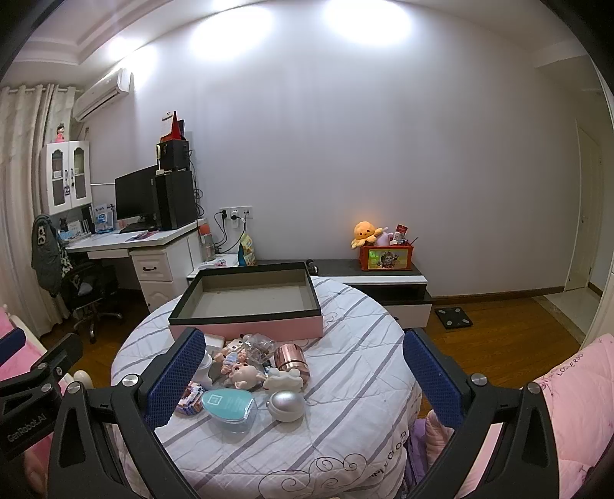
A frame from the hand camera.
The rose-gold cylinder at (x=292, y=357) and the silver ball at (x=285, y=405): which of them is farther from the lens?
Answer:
rose-gold cylinder
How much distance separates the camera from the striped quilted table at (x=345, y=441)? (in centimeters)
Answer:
21.5
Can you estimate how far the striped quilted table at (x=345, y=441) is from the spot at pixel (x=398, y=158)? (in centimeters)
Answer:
157.3
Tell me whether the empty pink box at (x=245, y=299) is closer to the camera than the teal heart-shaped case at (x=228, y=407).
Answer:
no
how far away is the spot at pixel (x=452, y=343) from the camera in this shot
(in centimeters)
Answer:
124.9
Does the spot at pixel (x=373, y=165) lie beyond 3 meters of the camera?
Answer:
no
